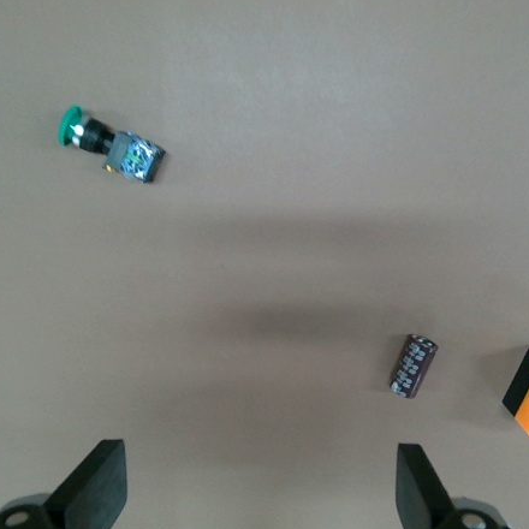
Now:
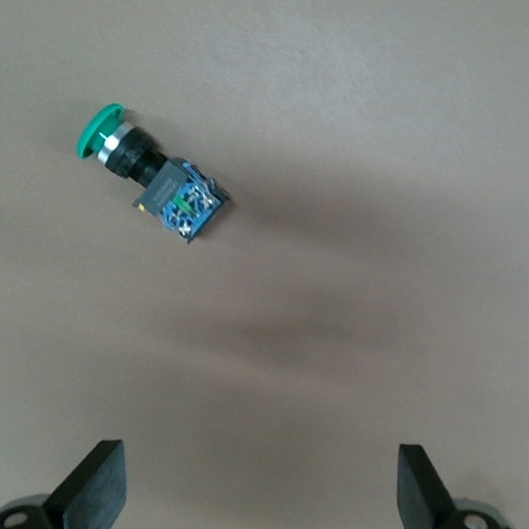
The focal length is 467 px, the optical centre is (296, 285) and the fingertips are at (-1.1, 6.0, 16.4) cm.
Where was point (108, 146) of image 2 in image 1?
[77, 133]
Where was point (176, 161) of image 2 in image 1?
[122, 132]
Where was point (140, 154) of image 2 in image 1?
[98, 133]
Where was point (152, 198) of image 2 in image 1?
[113, 159]
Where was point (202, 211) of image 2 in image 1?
[147, 159]
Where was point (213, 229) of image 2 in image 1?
[160, 173]
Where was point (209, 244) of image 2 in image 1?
[161, 184]
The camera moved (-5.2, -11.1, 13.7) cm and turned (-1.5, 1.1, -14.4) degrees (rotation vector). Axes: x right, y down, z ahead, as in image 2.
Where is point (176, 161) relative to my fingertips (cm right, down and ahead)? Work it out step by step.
Same point in image 1: (122, 132)
Lens distortion: small
Without the rotation = (122, 132) rotated by (1.5, -1.1, 14.4) degrees = (156, 77)
Disparity in y = 77 - 161 = -84 px
Pixels from centre = 77 - 285 = -208 px
Depth = (focal length × move down - pixels from centre × move ahead) / disparity = (467 × (-11.1) - (-208) × 13.7) / (-84) = (-5183.7 - (-2849.6)) / (-84) = -2334.1 / (-84) = 27.8 cm
Right of the camera = (x - centre x) × depth / focal length = (176 - 296) × 27.8 / 467 = -7.1 cm
Down from the camera = (y - centre y) × depth / focal length = (161 - 285) × 27.8 / 467 = -7.4 cm
Offset = (right, down, depth) - fingertips = (-7.1, -7.4, 27.8) - (-1.1, 6.0, 16.4) = (-6.0, -13.4, 11.4) cm
Between the fingers? no
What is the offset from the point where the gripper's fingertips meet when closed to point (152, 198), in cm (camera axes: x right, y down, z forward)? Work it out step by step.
Same point in image 1: (113, 159)
Lens distortion: small
Without the rotation = (113, 159) rotated by (1.5, -1.1, 14.4) degrees = (140, 101)
Disparity in y = 101 - 198 = -97 px
Pixels from centre = 101 - 285 = -184 px
Depth = (focal length × move down - pixels from centre × move ahead) / disparity = (467 × (-11.1) - (-184) × 13.7) / (-97) = (-5183.7 - (-2520.8)) / (-97) = -2662.9 / (-97) = 27.5 cm
Right of the camera = (x - centre x) × depth / focal length = (152 - 296) × 27.5 / 467 = -8.5 cm
Down from the camera = (y - centre y) × depth / focal length = (198 - 285) × 27.5 / 467 = -5.1 cm
Offset = (right, down, depth) - fingertips = (-8.5, -5.1, 27.5) - (-1.1, 6.0, 16.4) = (-7.4, -11.1, 11.1) cm
Between the fingers? no
